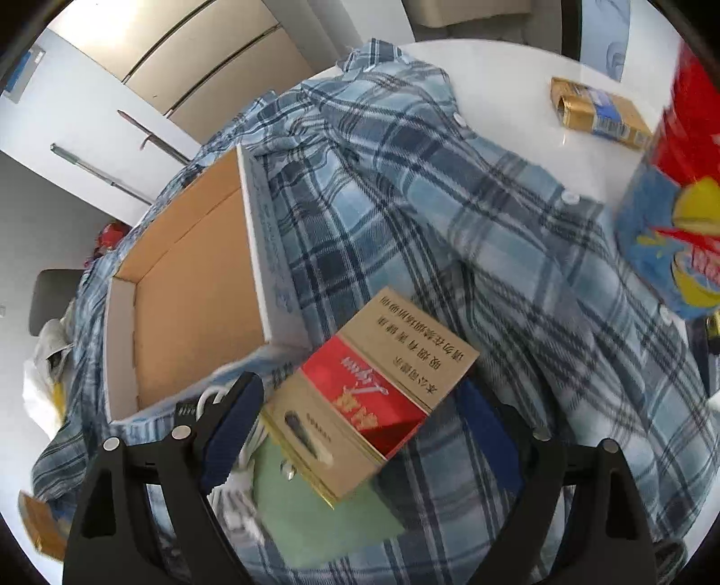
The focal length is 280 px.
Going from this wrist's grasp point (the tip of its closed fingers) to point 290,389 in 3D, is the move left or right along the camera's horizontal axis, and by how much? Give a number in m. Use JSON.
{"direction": "left", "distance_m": 0.029}

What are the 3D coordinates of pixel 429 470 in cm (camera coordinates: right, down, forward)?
(3.7, 8.8, 12.0)

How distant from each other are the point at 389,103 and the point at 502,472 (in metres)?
0.20

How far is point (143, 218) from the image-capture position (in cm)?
33.1

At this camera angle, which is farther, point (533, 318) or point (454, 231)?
point (454, 231)

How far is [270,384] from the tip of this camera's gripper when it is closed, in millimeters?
71

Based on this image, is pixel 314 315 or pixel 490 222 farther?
pixel 314 315

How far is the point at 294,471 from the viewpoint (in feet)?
0.39

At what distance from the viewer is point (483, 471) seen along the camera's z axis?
110mm

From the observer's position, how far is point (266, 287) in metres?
0.14

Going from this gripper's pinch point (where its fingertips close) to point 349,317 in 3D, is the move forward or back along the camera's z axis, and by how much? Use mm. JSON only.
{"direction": "forward", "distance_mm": 31}

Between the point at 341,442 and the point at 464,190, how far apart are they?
4.69 inches

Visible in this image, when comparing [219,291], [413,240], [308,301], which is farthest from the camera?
[219,291]

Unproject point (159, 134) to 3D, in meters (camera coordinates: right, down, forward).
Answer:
(-0.970, -0.807, 0.893)

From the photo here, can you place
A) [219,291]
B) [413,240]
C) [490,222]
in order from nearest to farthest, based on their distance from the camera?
[490,222]
[413,240]
[219,291]

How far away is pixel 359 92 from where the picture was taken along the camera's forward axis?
15.8cm

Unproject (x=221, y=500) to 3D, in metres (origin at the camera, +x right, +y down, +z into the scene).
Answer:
(-0.082, 0.119, 0.118)

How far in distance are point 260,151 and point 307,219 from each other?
0.377 ft

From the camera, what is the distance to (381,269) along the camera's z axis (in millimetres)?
160

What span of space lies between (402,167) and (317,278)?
0.09m

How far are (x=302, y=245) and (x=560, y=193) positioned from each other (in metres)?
0.18

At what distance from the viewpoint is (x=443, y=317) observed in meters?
0.14

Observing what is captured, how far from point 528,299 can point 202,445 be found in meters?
0.12

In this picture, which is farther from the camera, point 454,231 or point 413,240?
point 413,240

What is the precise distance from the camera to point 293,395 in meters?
0.10

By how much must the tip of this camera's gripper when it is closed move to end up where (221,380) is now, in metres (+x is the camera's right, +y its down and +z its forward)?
(-0.079, 0.009, 0.010)

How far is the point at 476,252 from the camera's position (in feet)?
0.34
